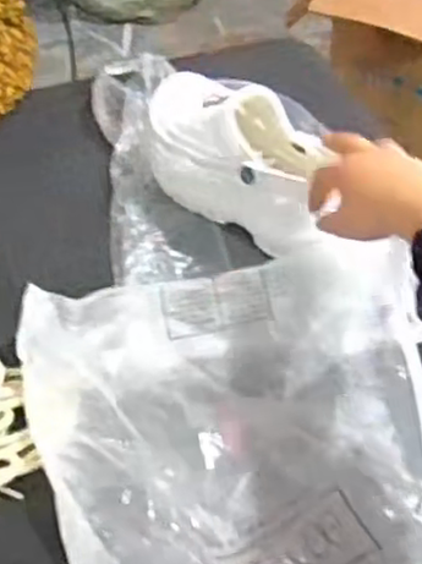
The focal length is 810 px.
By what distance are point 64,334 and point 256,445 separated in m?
0.180

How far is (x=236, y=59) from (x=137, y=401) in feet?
1.536

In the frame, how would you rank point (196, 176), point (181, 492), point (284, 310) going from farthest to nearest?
point (196, 176) > point (284, 310) > point (181, 492)

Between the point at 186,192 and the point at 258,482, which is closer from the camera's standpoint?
the point at 258,482

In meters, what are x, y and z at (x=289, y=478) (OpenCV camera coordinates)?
(0.055, 0.139, 0.563)

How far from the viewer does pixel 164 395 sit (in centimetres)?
60.8

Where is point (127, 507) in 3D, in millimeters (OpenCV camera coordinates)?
(-54, 146, 525)

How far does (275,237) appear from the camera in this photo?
70.1cm

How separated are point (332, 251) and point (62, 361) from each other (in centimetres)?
23.3

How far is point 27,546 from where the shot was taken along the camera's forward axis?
0.546m

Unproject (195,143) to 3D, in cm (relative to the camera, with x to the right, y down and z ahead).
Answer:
(-1.3, -12.0, 71.8)

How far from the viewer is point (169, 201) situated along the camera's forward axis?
2.553ft

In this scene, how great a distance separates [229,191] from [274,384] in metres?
0.194

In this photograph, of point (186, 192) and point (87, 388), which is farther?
point (186, 192)

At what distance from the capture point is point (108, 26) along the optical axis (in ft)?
8.127

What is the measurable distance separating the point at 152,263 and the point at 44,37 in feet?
7.324

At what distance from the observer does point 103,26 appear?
248.5 cm

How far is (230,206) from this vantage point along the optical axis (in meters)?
0.726

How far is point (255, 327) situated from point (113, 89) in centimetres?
34.7

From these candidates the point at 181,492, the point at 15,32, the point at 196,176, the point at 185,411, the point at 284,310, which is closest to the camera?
the point at 181,492

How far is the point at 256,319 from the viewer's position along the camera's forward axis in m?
0.619

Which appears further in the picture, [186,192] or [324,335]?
[186,192]

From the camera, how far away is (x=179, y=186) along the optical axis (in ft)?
2.495
